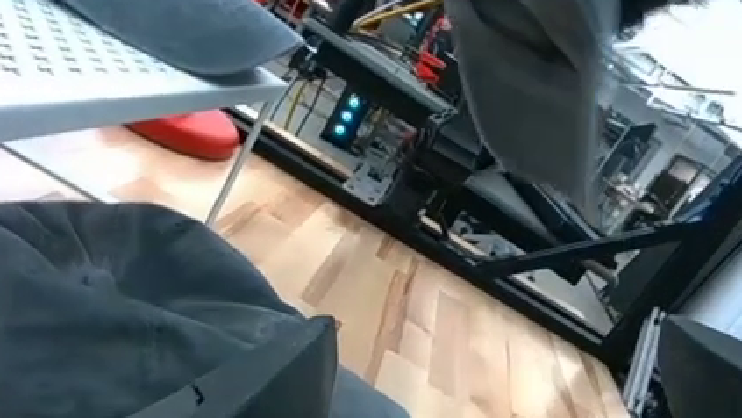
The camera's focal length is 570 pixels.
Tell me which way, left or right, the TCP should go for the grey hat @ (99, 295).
Left.
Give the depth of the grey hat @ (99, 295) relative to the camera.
0.287 metres.
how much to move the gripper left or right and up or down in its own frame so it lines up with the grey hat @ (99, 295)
0.189 metres left, 0.070 metres down.
